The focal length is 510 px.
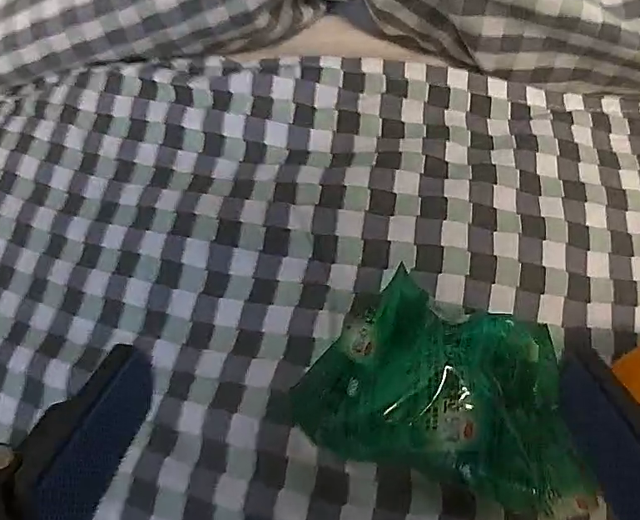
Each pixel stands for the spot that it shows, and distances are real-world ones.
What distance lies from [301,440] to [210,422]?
2.9 centimetres

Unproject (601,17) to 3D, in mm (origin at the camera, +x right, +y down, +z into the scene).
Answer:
(118, -100, 175)

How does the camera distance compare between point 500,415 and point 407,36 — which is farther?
point 407,36

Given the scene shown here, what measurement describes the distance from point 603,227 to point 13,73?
0.284m

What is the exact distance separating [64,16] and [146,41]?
44mm

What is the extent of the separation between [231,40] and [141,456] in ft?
0.597

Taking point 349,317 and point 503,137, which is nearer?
point 349,317

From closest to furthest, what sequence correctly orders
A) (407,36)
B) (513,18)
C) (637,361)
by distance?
(637,361)
(513,18)
(407,36)

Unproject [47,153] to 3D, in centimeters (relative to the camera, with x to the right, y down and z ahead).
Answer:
(-12.7, -4.6, 21.0)

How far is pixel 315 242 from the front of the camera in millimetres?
183

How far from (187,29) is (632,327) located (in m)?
0.222

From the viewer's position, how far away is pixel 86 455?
81 mm

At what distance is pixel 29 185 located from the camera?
0.204m

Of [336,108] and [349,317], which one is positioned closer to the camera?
[349,317]

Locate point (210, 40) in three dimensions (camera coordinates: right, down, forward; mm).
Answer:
(-52, -101, 221)

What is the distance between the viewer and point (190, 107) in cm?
21.5

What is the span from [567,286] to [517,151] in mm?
60

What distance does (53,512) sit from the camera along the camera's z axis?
68mm

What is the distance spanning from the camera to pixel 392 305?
14.2cm

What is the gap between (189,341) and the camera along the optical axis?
17.1 cm

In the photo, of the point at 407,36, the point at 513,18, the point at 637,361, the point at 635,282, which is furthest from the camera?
the point at 407,36

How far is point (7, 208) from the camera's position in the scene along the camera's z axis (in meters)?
0.199

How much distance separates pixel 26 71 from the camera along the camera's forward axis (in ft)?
0.723
